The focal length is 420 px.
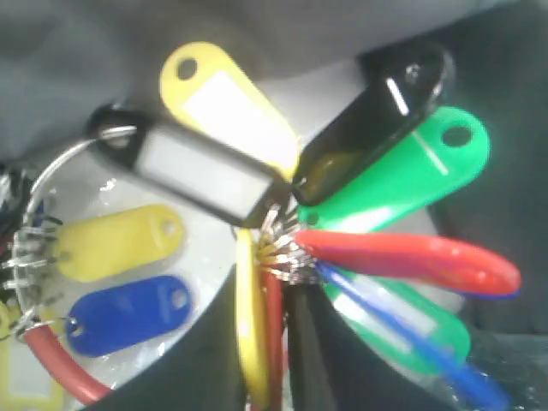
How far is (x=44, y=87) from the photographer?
14.5 centimetres

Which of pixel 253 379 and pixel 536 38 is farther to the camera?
pixel 536 38

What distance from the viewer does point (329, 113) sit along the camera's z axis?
0.617 ft

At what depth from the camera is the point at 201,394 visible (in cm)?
6.1

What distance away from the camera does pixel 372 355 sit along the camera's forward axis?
0.077 m

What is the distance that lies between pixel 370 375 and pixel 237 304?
0.032 m

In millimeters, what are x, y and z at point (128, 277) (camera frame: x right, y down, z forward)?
(-57, 36, 168)

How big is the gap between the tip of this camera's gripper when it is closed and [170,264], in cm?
6.7

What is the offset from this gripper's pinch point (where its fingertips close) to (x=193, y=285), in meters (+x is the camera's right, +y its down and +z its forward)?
(-0.032, 0.008, 0.053)

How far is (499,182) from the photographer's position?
17.6 cm

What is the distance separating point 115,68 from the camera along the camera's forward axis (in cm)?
15.2

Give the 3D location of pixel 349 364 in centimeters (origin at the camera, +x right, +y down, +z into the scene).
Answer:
(1.3, 3.0, 7.3)

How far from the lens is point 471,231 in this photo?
183mm

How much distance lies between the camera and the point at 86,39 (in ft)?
0.454

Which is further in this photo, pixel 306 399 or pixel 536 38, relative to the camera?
pixel 536 38

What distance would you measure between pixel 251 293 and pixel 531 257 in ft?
0.424

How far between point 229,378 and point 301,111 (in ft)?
0.444

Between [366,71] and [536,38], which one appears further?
[366,71]

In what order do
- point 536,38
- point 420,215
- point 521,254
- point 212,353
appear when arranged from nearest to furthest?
point 212,353 → point 536,38 → point 521,254 → point 420,215

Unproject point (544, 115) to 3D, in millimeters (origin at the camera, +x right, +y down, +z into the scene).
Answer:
(98, -26, 154)

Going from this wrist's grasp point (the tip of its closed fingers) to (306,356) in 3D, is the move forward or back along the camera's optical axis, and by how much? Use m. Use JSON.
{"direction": "back", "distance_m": 0.039}

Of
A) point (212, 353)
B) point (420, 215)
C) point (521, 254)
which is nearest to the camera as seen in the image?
point (212, 353)

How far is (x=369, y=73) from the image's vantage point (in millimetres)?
196

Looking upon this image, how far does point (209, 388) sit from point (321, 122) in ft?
0.461

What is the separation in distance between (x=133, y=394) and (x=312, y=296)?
0.048 m

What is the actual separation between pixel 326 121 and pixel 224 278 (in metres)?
0.081

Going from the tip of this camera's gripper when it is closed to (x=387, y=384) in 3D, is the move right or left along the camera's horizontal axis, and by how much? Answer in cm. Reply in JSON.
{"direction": "right", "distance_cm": 1.8}
